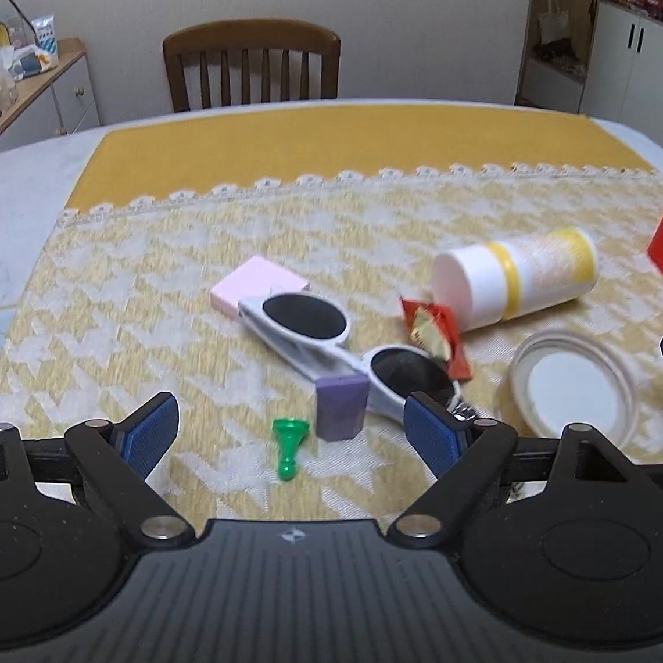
width of the small purple block in scene	21 mm
far object the small bottle @ (498, 281) vs the small purple block	the small bottle
